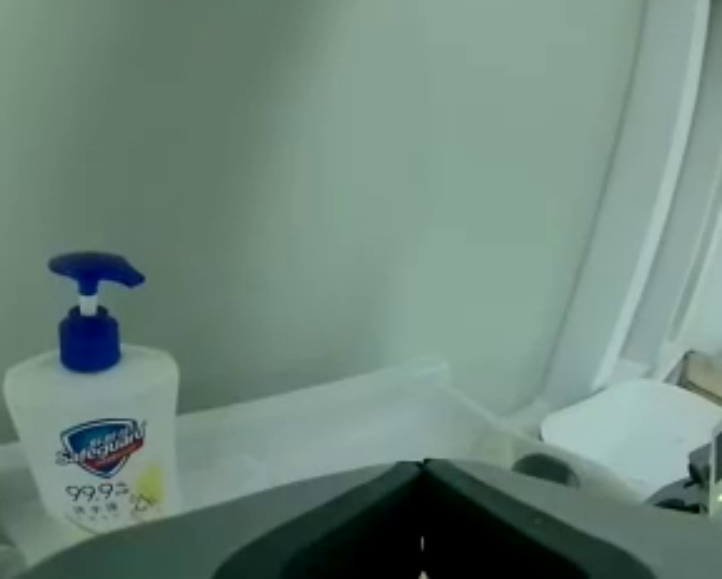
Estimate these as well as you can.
For my depth test, please say which of the spot at (587, 124) and the spot at (399, 322) is the farther object. Answer in a sentence.
Between the spot at (587, 124) and the spot at (399, 322), the object deeper in the scene is the spot at (587, 124).
Is the distance from the camera to the spot at (141, 126) smaller than the distance from the camera to the spot at (211, 347)? Write 1 for yes and 0 for no.
1
Need to know the nearer one: the spot at (422, 236) or the spot at (497, 286). Answer in a sentence.
Of the spot at (422, 236) and the spot at (497, 286), nearest the camera position is the spot at (422, 236).
Need depth of the spot at (139, 63) from the camera. Use cm. Roughly is fine. Answer in a sentence.
The depth of the spot at (139, 63) is 31 centimetres.
Measure the spot at (497, 286) to the spot at (141, 126), straight line. Use cm. Roughly is fine. Answer in a sentence.
distance from the spot at (497, 286) to the spot at (141, 126) is roughly 72 centimetres
